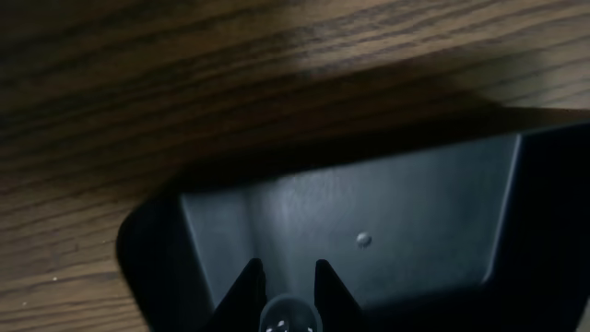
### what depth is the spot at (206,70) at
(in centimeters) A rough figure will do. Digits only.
11

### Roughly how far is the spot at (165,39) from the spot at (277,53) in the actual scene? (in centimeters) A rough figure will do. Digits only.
4

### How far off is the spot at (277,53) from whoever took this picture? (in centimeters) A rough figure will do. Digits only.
11

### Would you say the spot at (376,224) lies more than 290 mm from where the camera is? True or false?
False.

